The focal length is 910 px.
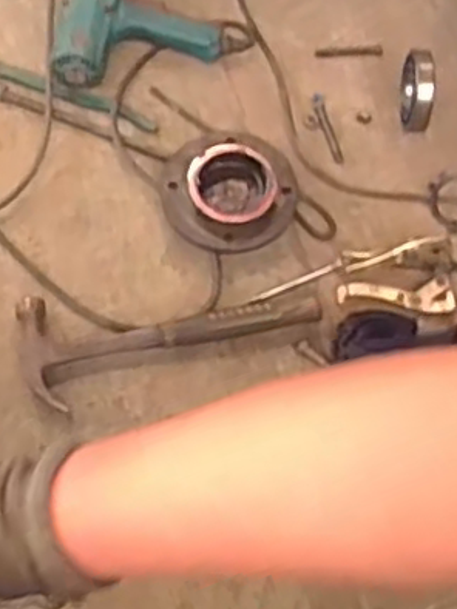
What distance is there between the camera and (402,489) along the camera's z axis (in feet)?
1.07

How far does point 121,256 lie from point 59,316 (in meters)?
0.10

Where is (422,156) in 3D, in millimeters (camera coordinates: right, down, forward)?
(228, -176, 1073)

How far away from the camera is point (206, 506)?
14.32 inches

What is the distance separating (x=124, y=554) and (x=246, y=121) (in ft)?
2.59

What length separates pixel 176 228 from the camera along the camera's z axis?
101.7 centimetres

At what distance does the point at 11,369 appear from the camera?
0.96m

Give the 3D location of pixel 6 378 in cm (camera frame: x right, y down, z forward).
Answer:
(-23.3, 7.6, 96.1)

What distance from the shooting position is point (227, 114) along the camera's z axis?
1.10 m

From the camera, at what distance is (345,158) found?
108.1 cm

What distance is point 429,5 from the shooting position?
1.17 meters

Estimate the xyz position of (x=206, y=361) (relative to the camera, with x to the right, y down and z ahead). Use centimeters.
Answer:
(-2.4, 5.8, 96.4)

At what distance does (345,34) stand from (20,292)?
1.725 feet

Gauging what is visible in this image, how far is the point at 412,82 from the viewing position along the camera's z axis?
104.0 cm

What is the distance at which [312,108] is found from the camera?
109.9 cm
